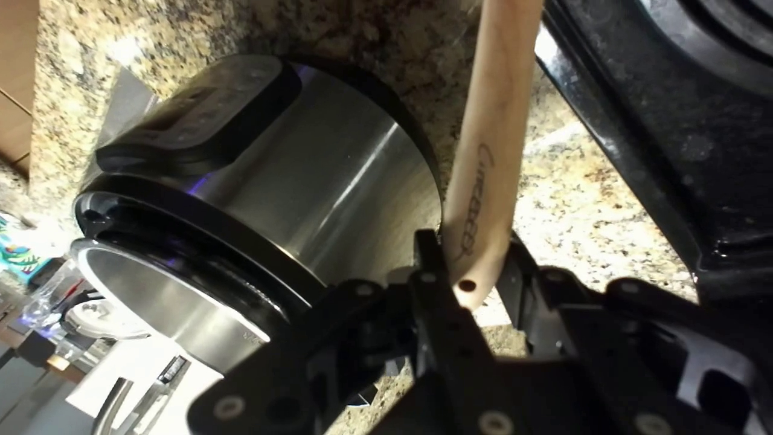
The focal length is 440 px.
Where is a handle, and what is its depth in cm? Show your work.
Location: (479, 209)
Endpoints: (458, 147), (521, 156)
Apparent size = sqrt((521 - 458)**2 + (156 - 147)**2) = 64 px
Actual size ~ 2.2 cm
Distance = focal length * actual size / apparent size = 440 * 2.2 / 64 = 15.1 cm
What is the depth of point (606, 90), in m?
0.228
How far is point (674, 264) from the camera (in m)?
0.367
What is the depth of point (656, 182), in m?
0.249
